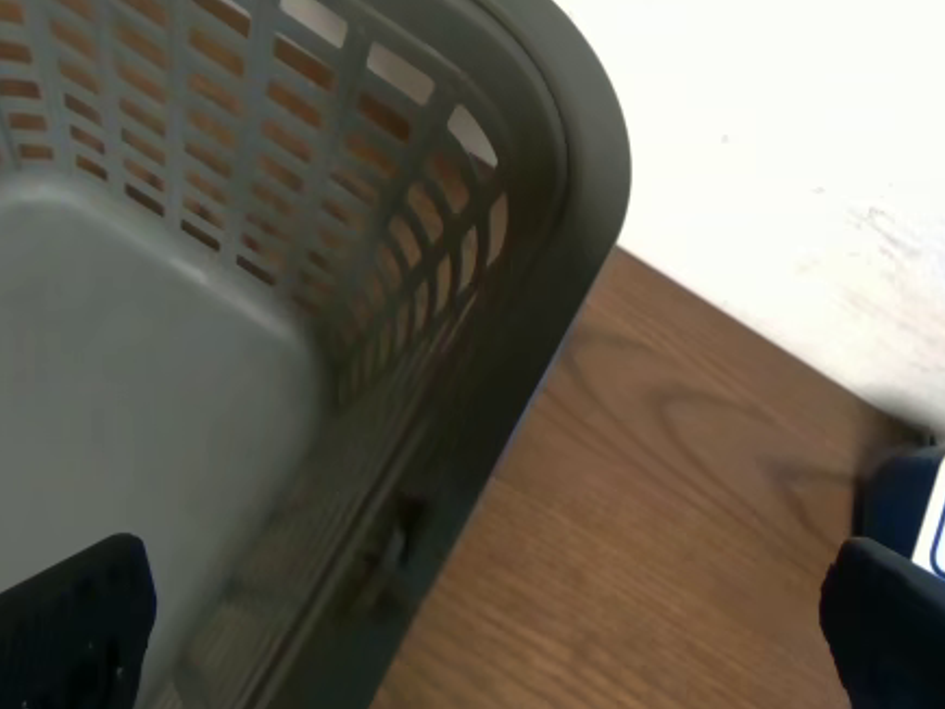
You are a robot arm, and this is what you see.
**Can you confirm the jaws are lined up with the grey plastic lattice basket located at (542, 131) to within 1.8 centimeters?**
Nope

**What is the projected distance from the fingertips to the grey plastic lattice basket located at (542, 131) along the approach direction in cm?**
14.3 centimeters

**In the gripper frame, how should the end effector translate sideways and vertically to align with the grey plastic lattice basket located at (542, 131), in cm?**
Right: 1.8 centimeters, then up: 3.2 centimeters

